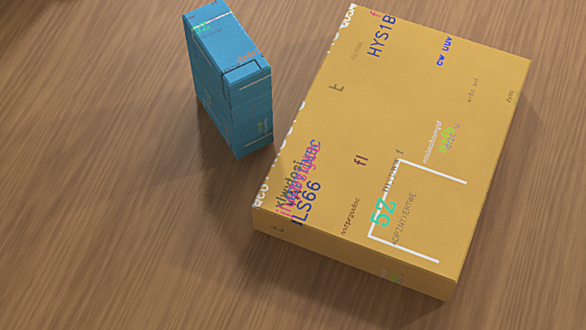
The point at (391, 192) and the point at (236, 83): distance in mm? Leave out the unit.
76
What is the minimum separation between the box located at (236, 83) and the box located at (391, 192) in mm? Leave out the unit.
9
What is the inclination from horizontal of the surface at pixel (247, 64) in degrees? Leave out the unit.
0
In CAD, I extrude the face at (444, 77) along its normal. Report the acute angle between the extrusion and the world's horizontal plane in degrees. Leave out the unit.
90
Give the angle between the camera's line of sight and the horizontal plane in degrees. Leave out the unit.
60
